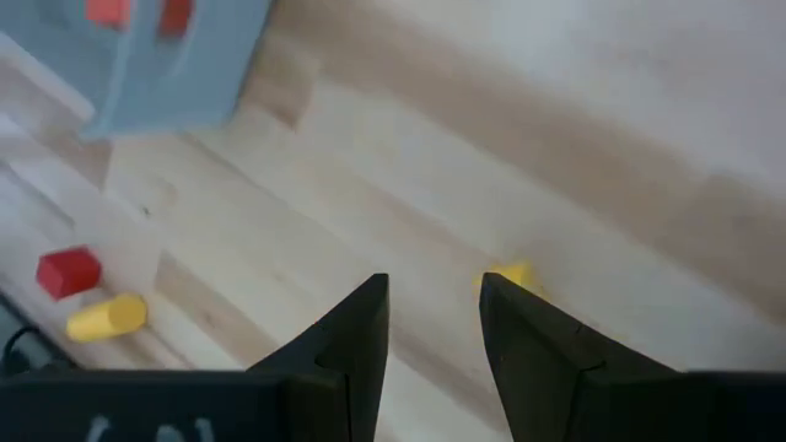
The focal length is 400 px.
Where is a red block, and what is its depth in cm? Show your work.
Location: (69, 268)
Edges: (61, 251), (75, 292)
Size in the image = sqrt((75 - 61)**2 + (292 - 251)**2) = 43 px
Actual size ~ 3.6 cm
Distance from the camera = focal length * actual size / size in the image = 400 * 3.6 / 43 = 33.5 cm
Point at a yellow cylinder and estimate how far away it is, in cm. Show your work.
Location: (113, 318)
Edges: (67, 329), (145, 308)
Size in the image = sqrt((145 - 67)**2 + (329 - 308)**2) = 81 px
Actual size ~ 6.5 cm
Distance from the camera = focal length * actual size / size in the image = 400 * 6.5 / 81 = 32.1 cm
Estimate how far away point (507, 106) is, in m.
0.190
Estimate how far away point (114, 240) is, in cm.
32.4
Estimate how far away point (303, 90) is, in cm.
23.0
